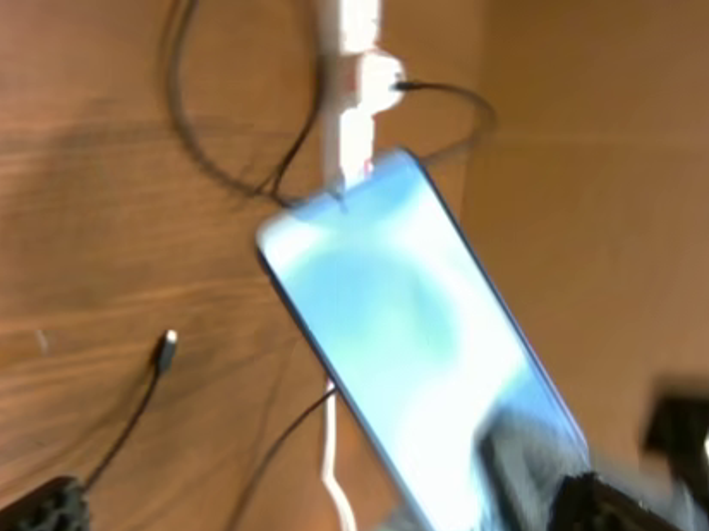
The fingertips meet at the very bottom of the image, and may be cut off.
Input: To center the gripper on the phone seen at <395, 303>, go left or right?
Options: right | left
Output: right
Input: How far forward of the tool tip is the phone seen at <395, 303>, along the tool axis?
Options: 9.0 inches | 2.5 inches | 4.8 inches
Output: 4.8 inches
